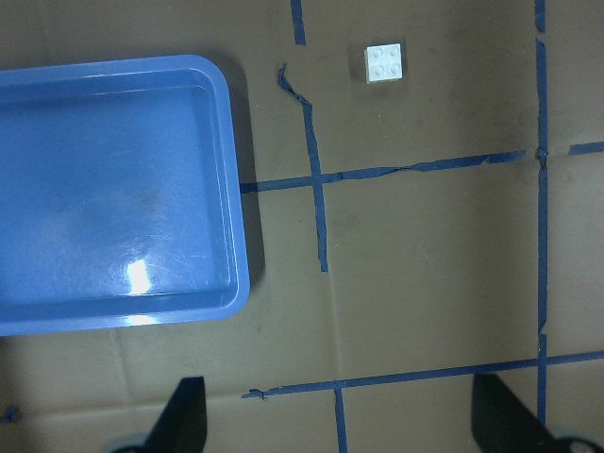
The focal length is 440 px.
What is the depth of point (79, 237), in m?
0.474
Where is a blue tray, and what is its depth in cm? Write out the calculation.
Position in the image: (234, 190)
Edges: (107, 61), (126, 325)
Apparent span = sqrt((126 - 107)^2 + (325 - 61)^2) = 265 px
Real span: about 26.5 cm
Depth = focal length * real span / apparent span = 440 * 26.5 / 265 = 44.0 cm
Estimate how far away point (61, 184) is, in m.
0.463
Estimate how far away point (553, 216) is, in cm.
47.3
